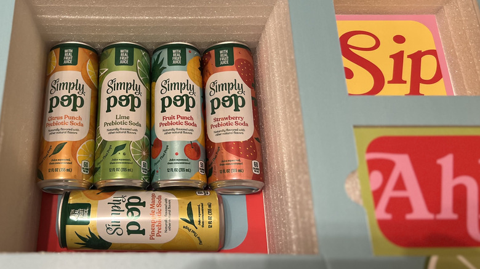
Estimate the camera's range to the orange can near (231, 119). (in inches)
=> About 22.2in.
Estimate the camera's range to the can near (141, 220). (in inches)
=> About 21.1in.
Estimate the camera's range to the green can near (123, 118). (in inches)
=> About 21.8in.
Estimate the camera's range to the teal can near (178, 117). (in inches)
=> About 22.0in.
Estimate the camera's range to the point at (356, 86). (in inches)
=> About 22.5in.
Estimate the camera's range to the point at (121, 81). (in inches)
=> About 22.3in.
